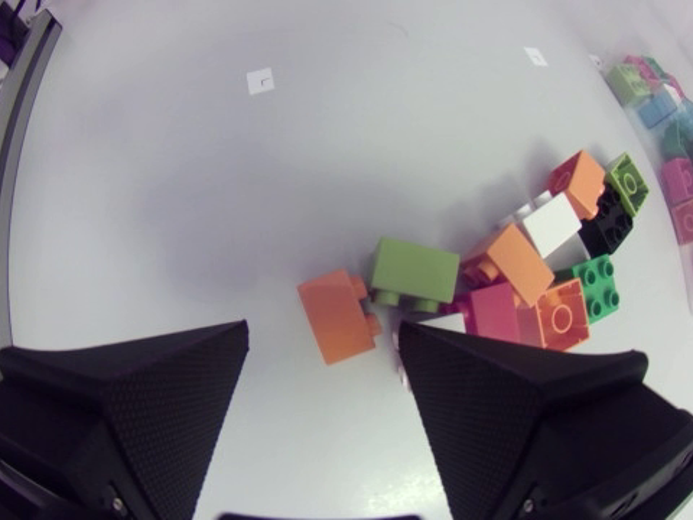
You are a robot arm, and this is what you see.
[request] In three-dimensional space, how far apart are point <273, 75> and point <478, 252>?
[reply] 14.8 centimeters
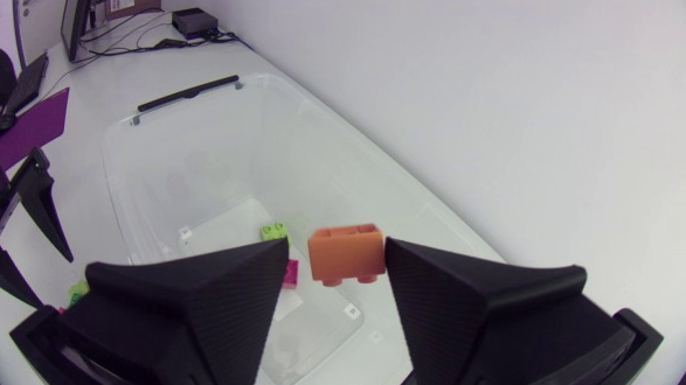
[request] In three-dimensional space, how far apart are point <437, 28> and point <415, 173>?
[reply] 26.9 centimeters
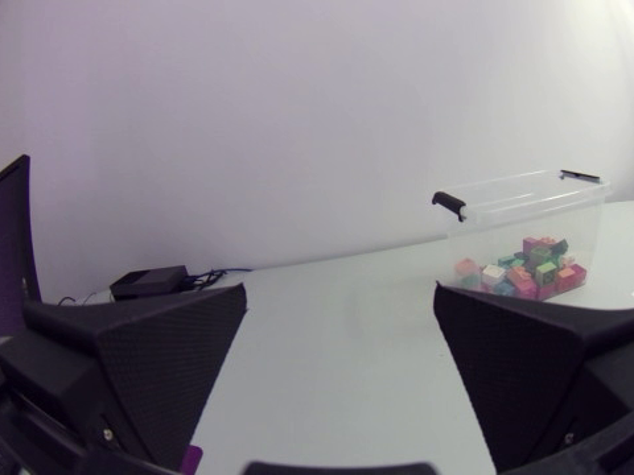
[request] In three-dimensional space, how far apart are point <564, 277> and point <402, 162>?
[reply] 47.2 centimeters
